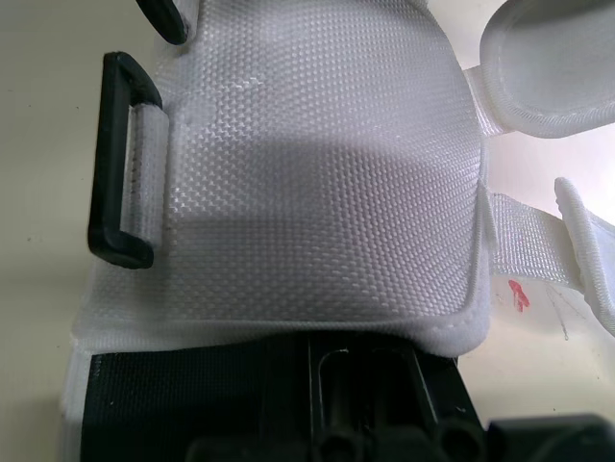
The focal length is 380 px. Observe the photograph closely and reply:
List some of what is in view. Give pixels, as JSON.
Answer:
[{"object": "white mesh side panel", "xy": [317, 173]}]

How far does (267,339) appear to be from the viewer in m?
0.06

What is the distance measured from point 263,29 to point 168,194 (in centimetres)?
3.7

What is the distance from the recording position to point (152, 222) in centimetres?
6.5

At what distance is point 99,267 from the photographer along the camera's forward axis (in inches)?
2.78

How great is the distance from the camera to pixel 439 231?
74 millimetres

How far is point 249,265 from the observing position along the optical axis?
0.06 meters

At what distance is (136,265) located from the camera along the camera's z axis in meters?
0.06

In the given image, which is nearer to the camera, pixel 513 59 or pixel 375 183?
pixel 375 183

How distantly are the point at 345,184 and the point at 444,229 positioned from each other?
2.3 centimetres

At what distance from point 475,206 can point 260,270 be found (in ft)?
0.17

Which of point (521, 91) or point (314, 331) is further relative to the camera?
point (521, 91)

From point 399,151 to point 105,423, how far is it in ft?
0.28

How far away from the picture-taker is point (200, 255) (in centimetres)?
6.5

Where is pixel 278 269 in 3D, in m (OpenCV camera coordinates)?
(-0.005, 0.006, 0.062)

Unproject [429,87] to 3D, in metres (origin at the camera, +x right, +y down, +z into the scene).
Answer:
(0.028, -0.033, 0.087)

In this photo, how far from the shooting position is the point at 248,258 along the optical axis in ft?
0.21
